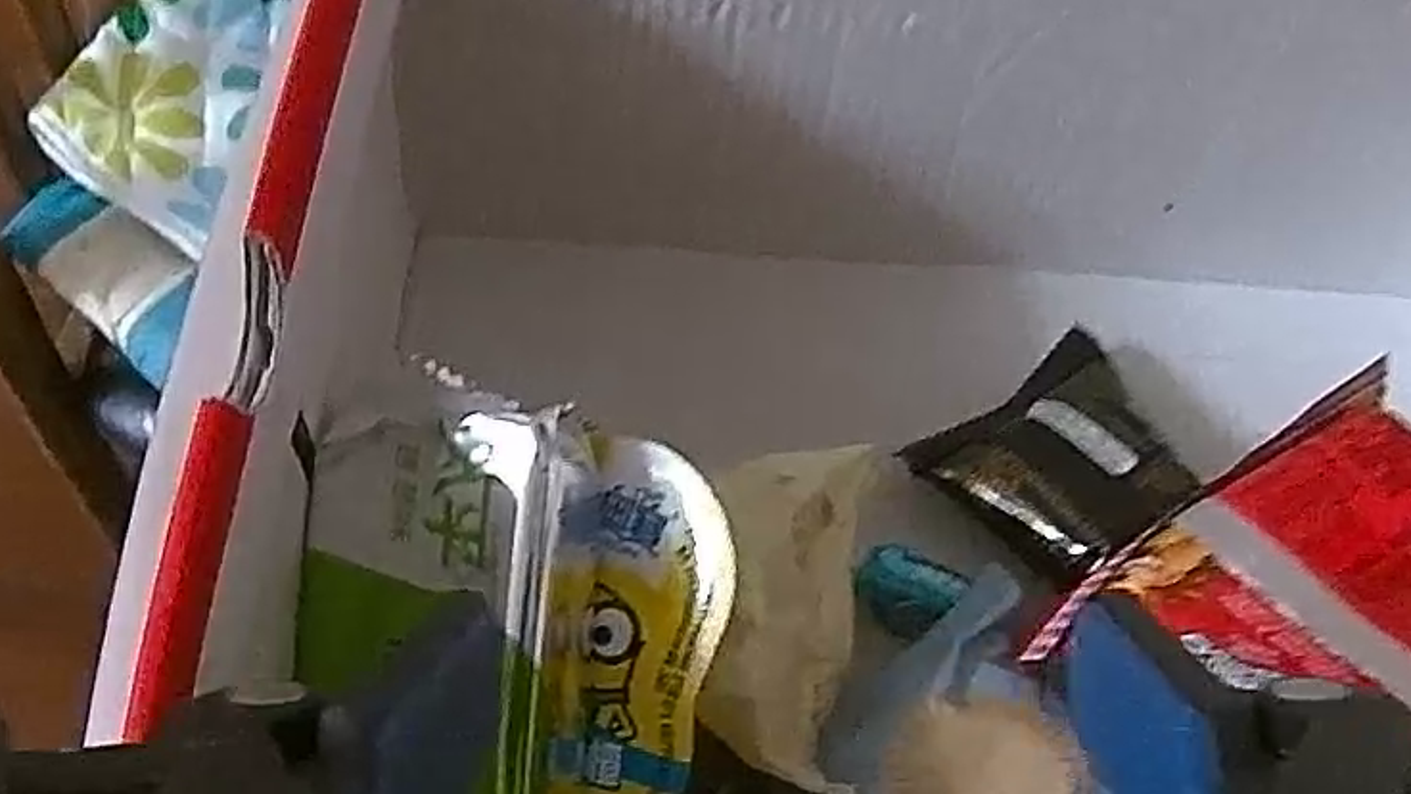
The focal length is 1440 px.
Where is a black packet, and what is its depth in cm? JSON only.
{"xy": [1066, 467], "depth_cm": 29.1}
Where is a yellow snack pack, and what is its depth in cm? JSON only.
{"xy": [639, 595], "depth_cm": 22.6}
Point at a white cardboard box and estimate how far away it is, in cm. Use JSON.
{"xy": [725, 154], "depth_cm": 32.0}
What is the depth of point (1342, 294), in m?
0.358
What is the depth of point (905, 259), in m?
0.347
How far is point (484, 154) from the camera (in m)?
0.316
